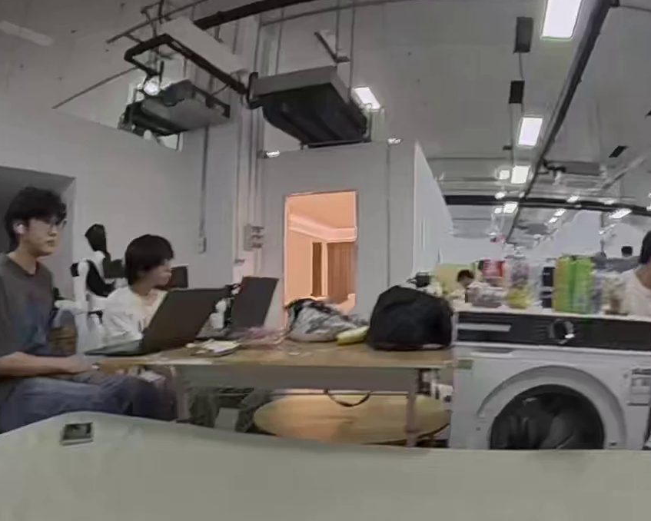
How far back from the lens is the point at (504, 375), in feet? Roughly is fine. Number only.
4
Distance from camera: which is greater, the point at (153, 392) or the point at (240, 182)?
point at (240, 182)
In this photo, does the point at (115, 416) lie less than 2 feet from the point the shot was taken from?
No.
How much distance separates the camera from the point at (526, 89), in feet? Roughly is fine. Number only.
23
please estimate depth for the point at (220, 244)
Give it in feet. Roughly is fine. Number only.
21
